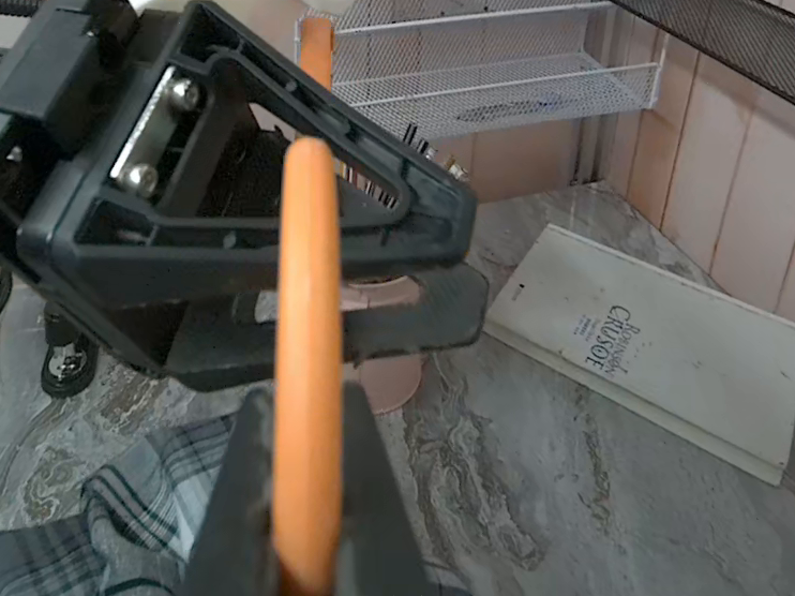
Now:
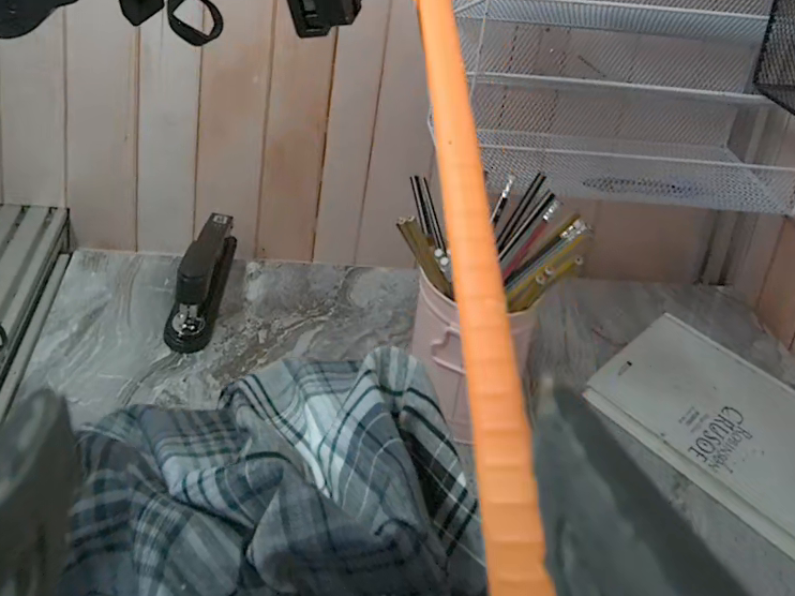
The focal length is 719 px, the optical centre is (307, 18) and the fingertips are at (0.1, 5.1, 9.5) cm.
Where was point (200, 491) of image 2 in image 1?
out of view
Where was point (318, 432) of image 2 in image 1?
[190, 530]
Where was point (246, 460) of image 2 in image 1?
out of view
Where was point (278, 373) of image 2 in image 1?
[141, 454]
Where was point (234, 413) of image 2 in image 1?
[90, 527]
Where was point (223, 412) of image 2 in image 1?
[83, 520]
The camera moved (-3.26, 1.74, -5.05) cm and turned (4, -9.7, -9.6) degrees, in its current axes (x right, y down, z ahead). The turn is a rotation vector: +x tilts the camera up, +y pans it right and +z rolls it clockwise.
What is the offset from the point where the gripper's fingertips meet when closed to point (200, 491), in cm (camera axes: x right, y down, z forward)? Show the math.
In image 1: out of view, so can't triangulate
Depth by eye ≈ 26.8 cm
Right of the camera ≈ -3.9 cm
Down from the camera ≈ 16.5 cm
Offset = (right, down, depth) - fingertips = (-3.9, 16.5, 26.8) - (0.1, 5.1, 9.5) = (-4.0, 11.4, 17.3) cm
If I closed now, would that point be between the fingertips? no
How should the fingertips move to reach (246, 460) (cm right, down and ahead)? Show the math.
In image 1: out of view, so can't triangulate
Depth by eye ≈ 28.1 cm
Right of the camera ≈ -2.3 cm
Down from the camera ≈ 16.1 cm
Offset = (right, down, depth) - fingertips = (-2.3, 16.1, 28.1) - (0.1, 5.1, 9.5) = (-2.4, 11.0, 18.6) cm
If I closed now, would that point be between the fingertips? no
